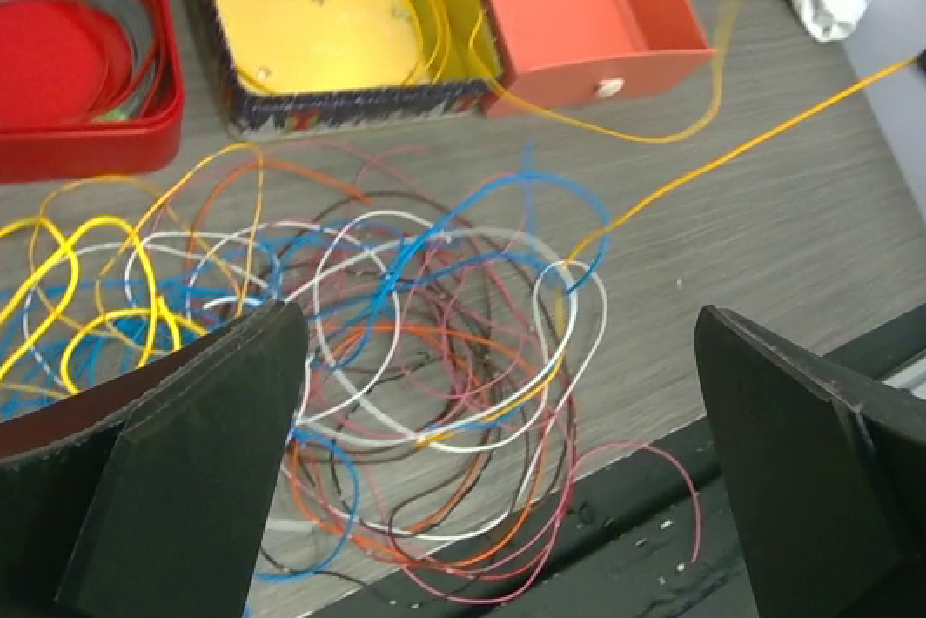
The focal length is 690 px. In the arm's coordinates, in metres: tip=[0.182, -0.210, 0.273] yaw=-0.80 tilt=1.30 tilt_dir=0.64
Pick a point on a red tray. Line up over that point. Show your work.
Red tray: pixel (32, 65)
Where the gripper would land: (287, 442)
Offset right in the picture: about -0.158 m
Offset up in the picture: about 0.187 m
Picture right, in the arm's axes = (cos(yaw), sin(yaw)) = (cos(-0.80), sin(-0.80)) = (0.697, -0.717)
Picture up, in the arm's axes = (-sin(yaw), cos(yaw)) = (0.717, 0.697)
Move = offset right * picture right + offset up * picture up = -0.158 * (0.697, -0.717) + 0.187 * (0.717, 0.697) = (0.024, 0.244) m
Goal = tip + move = (0.182, -0.210) + (0.024, 0.244) = (0.206, 0.034) m
Length of the move = sqrt(0.024^2 + 0.244^2) = 0.245 m
Lined up before moving (within 0.02 m)? 0.245 >= 0.02, so no
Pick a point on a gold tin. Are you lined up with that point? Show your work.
Gold tin: pixel (329, 37)
Where the gripper would land: (287, 442)
Offset right in the picture: about -0.007 m, ignoring height (the point only appears right of the landing spot because of the viewpoint)
Offset up in the picture: about 0.254 m
Picture right, in the arm's axes = (cos(yaw), sin(yaw)) = (cos(-0.80), sin(-0.80)) = (0.697, -0.717)
Picture up, in the arm's axes = (-sin(yaw), cos(yaw)) = (0.717, 0.697)
Move = offset right * picture right + offset up * picture up = -0.007 * (0.697, -0.717) + 0.254 * (0.717, 0.697) = (0.177, 0.182) m
Goal = tip + move = (0.182, -0.210) + (0.177, 0.182) = (0.359, -0.028) m
Length of the move = sqrt(0.177^2 + 0.182^2) = 0.254 m
Lined up (within 0.02 m)? 0.254 >= 0.02, so no
